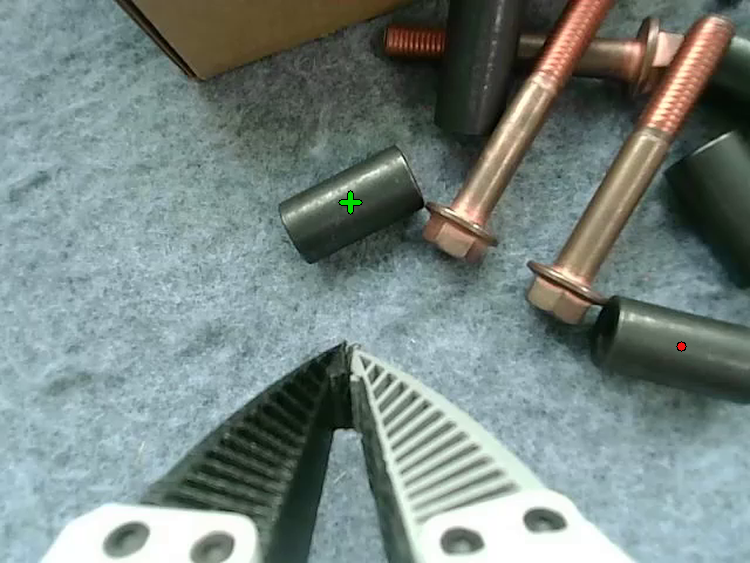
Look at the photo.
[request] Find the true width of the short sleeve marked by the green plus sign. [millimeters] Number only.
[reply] 17
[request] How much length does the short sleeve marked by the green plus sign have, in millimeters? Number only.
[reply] 34
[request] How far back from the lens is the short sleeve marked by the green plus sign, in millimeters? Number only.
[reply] 130
